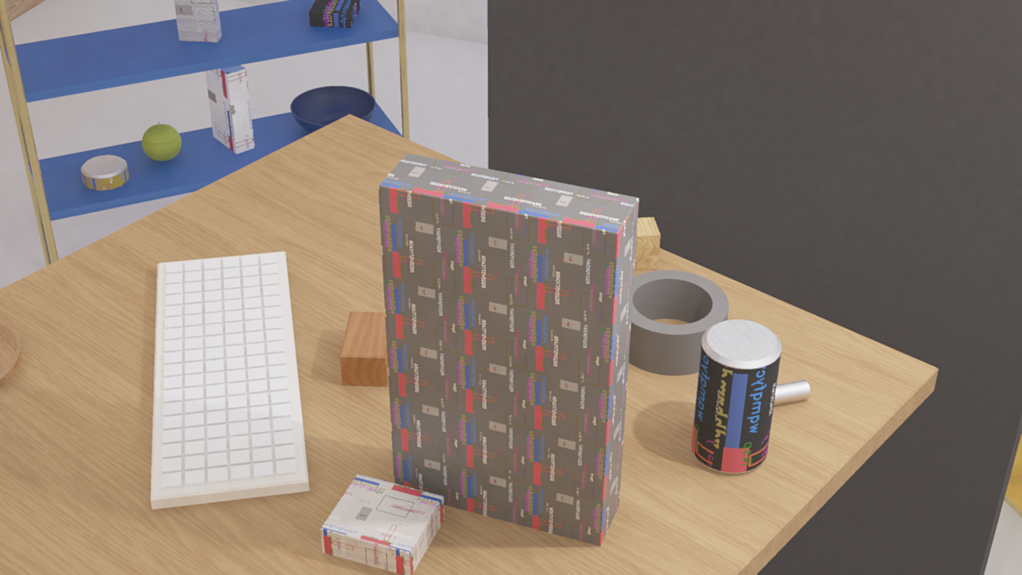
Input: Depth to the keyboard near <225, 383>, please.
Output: approximately 1.33 m
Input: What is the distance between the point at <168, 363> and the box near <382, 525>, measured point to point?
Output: approximately 0.31 m
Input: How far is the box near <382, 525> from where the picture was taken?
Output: approximately 1.17 m
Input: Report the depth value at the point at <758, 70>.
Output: approximately 1.70 m
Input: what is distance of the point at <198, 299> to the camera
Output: approximately 1.44 m
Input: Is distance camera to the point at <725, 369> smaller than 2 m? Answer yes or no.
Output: yes
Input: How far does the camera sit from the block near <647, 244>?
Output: approximately 1.50 m
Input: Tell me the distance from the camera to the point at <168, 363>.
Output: approximately 1.36 m
